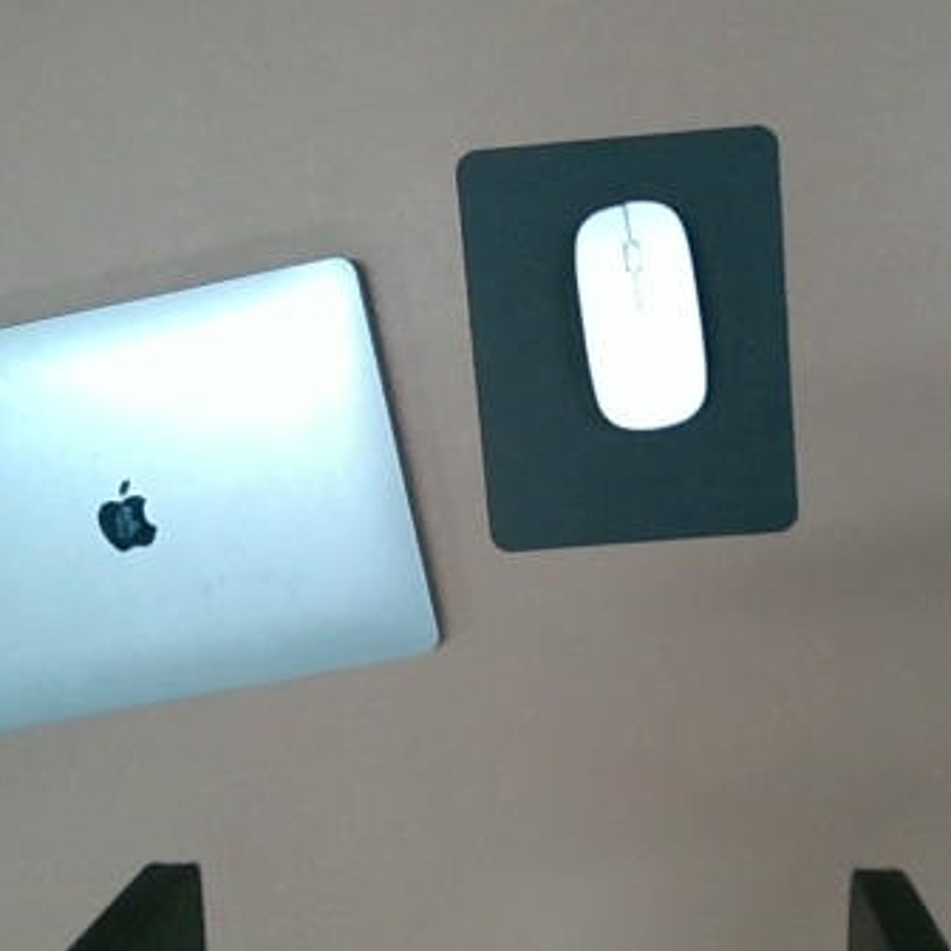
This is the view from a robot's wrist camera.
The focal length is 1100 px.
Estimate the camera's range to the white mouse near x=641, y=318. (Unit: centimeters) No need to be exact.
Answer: About 55 centimeters.
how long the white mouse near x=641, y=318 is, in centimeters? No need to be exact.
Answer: About 11 centimeters.
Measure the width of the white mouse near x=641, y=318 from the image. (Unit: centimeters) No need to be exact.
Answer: About 6 centimeters.
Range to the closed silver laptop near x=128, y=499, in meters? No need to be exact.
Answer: About 0.58 meters.
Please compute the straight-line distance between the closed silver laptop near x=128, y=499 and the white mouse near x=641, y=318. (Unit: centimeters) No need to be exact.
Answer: About 29 centimeters.
